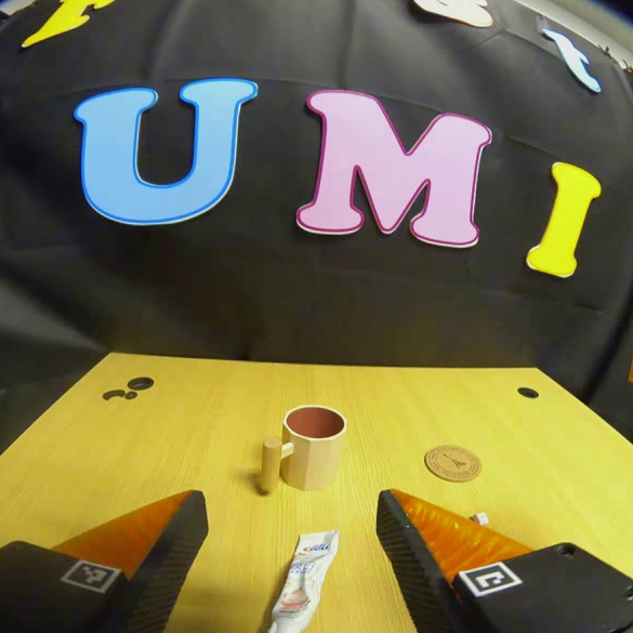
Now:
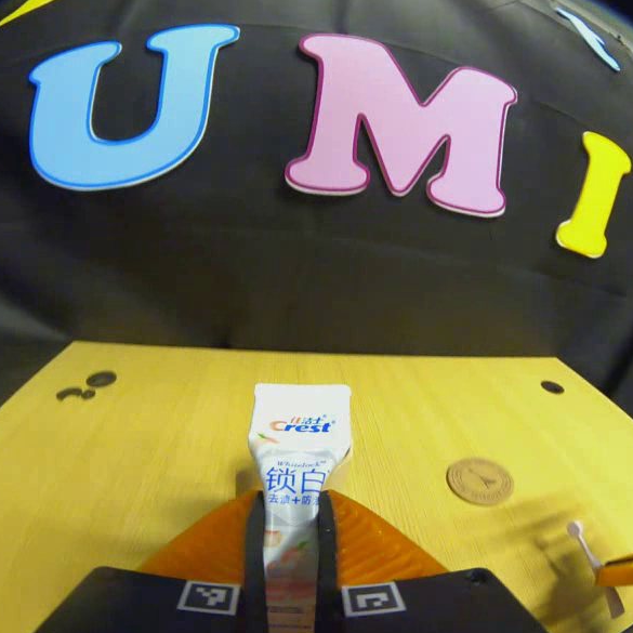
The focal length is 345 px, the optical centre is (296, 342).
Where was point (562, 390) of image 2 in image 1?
[537, 395]
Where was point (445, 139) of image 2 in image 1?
[426, 183]
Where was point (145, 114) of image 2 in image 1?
[183, 162]
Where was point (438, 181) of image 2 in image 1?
[420, 219]
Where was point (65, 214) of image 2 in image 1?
[110, 242]
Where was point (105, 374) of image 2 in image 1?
[143, 380]
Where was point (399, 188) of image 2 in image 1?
[387, 227]
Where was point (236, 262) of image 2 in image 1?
[256, 288]
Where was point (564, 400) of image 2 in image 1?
[538, 404]
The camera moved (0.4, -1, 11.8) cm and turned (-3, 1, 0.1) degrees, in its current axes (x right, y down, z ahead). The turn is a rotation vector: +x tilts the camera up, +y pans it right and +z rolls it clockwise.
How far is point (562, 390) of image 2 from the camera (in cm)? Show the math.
Match in image 1: (537, 395)
Lens distortion: too large to triangulate
Estimated depth ≈ 52.6 cm
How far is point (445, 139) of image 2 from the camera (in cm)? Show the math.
Match in image 1: (426, 183)
Lens distortion: too large to triangulate
Estimated depth ≈ 37.1 cm
